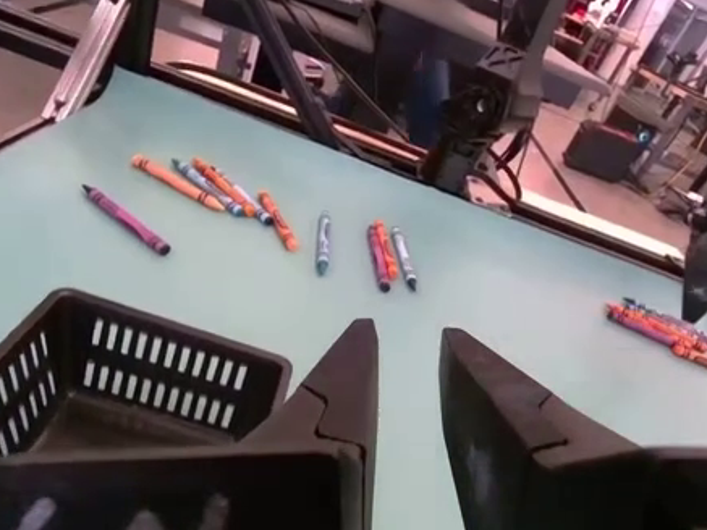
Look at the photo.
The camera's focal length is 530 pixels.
tell me up or down in the wrist image to point at the black bin near (104, 378)
[1] down [2] up
1

What's the camera depth reading for the black bin near (104, 378)?
[1] 7 cm [2] 25 cm [3] 13 cm [4] 4 cm
2

Looking down the gripper's axis, how far ahead of the tips is the thin purple paper-wrapped crayon near (96, 196)?
[1] 28 cm [2] 7 cm [3] 14 cm
1

Looking at the image, how far left or right of the fingertips is the black bin near (104, 378)?
[1] 14 cm left [2] 14 cm right
1

For the next grasp on the thin purple paper-wrapped crayon near (96, 196), shift left or shift right?
[1] right [2] left
2

